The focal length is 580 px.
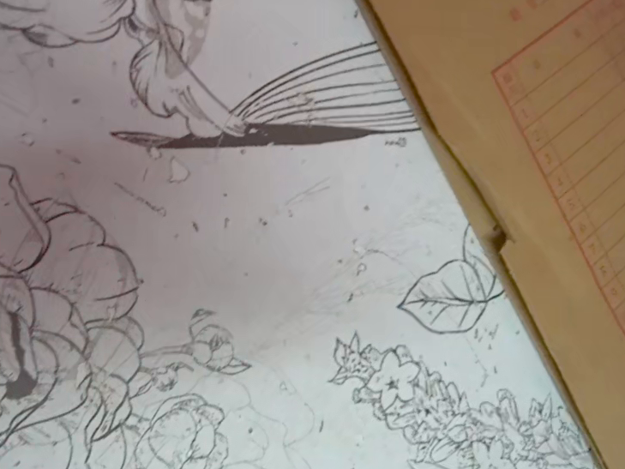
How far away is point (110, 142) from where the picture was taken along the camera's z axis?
0.174 meters

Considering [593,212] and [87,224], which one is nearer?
[87,224]

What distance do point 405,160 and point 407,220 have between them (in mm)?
22

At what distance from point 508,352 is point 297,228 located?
0.104 m

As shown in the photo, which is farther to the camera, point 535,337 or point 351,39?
point 535,337

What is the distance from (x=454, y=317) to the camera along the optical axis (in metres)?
0.235

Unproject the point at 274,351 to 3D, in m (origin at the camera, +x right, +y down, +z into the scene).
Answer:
(-0.014, 0.037, 0.197)

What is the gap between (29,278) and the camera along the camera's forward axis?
161mm

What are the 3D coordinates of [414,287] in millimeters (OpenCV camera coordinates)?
(36, 18, 227)

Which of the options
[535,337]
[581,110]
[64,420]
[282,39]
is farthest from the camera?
[581,110]

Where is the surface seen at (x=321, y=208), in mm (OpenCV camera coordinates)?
(1, -9, 209)

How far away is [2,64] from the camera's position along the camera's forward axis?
0.160 meters

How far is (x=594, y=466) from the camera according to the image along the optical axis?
10.46 inches

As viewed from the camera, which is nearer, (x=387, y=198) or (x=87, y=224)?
(x=87, y=224)

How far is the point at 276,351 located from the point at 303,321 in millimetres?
14

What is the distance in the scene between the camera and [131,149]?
177mm

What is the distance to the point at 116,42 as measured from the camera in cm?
17.6

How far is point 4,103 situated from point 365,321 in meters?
0.139

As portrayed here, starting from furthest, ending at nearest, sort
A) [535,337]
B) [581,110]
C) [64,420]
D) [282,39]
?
[581,110] > [535,337] > [282,39] > [64,420]

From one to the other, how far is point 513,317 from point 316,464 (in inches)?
4.00

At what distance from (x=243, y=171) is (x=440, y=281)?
88mm

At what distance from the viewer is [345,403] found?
0.688 ft

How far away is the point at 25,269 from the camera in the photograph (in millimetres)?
160
